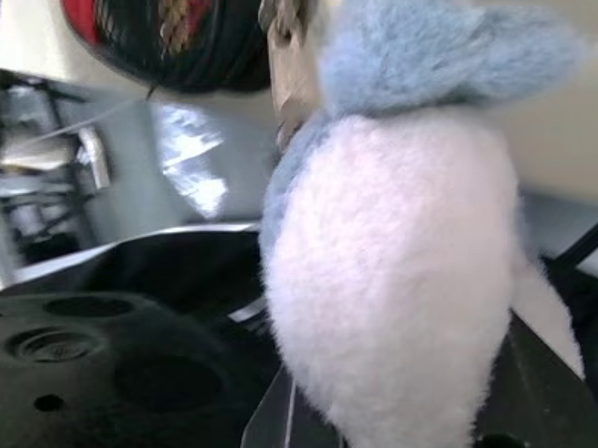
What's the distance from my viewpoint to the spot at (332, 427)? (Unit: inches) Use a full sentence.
From where the picture was taken, the spot at (332, 427) is about 2.5 inches away.

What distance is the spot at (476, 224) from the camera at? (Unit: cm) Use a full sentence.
The spot at (476, 224) is at a depth of 6.1 centimeters.

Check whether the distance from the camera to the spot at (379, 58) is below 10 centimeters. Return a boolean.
true

